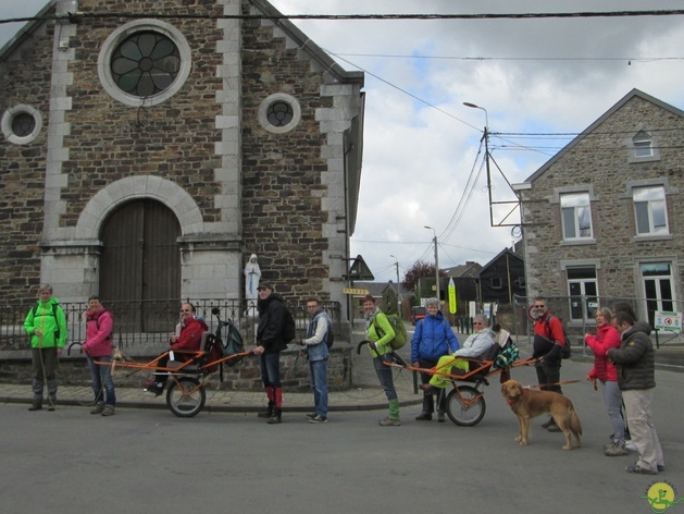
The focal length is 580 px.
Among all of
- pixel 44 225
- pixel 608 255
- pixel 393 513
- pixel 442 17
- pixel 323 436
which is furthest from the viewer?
pixel 608 255

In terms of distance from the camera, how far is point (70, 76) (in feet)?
43.0

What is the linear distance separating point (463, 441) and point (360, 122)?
10103mm

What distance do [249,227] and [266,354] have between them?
220 inches

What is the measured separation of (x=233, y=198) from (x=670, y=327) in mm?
14801

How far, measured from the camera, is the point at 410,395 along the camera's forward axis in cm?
1045

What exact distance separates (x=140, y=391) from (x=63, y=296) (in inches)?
139

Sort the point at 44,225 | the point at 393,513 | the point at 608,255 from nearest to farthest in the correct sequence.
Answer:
the point at 393,513 < the point at 44,225 < the point at 608,255

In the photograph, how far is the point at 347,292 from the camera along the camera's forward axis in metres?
12.7

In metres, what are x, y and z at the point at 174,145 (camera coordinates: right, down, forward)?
(-3.72, -2.47, 12.83)

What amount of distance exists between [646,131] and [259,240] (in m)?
19.2

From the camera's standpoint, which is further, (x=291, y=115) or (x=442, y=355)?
(x=291, y=115)

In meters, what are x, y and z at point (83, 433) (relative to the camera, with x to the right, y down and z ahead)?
(-3.06, 2.09, 6.84)

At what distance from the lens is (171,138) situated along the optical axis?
1287cm

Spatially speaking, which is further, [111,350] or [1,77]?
[1,77]

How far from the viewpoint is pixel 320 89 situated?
1343 centimetres

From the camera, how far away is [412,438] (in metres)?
6.77

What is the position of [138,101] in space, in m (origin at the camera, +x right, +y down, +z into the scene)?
(-4.59, -3.50, 13.04)

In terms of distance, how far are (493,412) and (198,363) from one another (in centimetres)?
443

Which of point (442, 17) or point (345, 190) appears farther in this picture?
point (345, 190)

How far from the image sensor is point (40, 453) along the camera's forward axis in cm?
585

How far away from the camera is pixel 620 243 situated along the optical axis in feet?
77.8

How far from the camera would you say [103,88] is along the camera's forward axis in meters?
13.1
